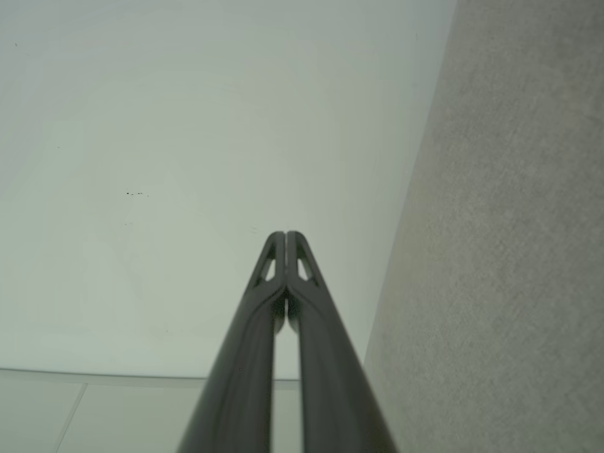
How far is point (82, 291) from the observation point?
0.729m

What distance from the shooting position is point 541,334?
0.576 feet

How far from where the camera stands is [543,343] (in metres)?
0.173

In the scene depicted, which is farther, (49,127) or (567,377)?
(49,127)

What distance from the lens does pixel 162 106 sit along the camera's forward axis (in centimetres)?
53.1

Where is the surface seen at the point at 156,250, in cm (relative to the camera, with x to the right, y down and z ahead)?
(-32.8, 5.2, 66.7)

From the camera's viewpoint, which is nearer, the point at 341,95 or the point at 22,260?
the point at 341,95

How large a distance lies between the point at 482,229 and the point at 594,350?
4.09 inches

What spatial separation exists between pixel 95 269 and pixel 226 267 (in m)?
0.313

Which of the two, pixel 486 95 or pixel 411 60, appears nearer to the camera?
pixel 486 95

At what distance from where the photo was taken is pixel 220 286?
73.2 centimetres

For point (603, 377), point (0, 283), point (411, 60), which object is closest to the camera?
point (603, 377)

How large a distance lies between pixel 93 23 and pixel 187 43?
0.154 meters

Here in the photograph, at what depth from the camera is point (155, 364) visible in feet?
2.861

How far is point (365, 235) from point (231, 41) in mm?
463

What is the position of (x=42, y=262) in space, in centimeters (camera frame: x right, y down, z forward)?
(-62.3, 8.7, 68.0)

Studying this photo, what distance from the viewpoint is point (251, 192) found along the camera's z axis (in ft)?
2.072

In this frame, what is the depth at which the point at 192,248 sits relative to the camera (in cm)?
68.3

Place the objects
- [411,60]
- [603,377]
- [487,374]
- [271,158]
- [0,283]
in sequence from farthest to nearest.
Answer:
[0,283]
[271,158]
[411,60]
[487,374]
[603,377]

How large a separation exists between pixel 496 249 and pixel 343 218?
0.457 meters

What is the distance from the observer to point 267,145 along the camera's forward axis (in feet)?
1.880

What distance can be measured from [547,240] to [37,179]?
2.634 ft

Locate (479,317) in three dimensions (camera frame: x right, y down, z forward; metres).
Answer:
(0.131, 0.067, 0.232)
